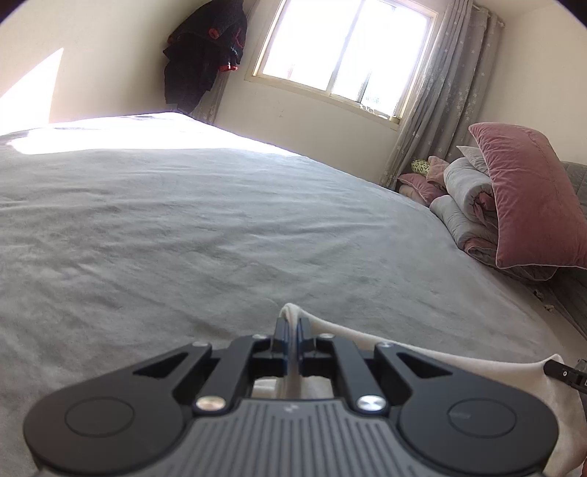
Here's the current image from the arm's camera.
Tell me the distance from the viewpoint to point (481, 278).
[A] 58.1 centimetres
[B] 35.9 centimetres
=> A
How much distance separates the camera from point (309, 368)?
[A] 10.0 centimetres
[B] 4.6 centimetres
[C] 2.1 centimetres
=> A
How far back from the lens is the wide grey bed at (183, 228)?
[A] 14.9 centimetres
[B] 32.0 centimetres
[C] 68.6 centimetres
=> B
the depth at point (392, 96)?
[A] 124.4 centimetres
[B] 208.7 centimetres
=> B
Estimate, in the real 3D scene, the distance from point (346, 66) to point (178, 275).
[A] 2336.8 centimetres
[B] 257.1 centimetres
[C] 536.6 centimetres
[D] 1119.8 centimetres
=> B
What's the distance from my viewpoint to point (346, 66)?
[A] 201.6 centimetres
[B] 98.4 centimetres
=> A
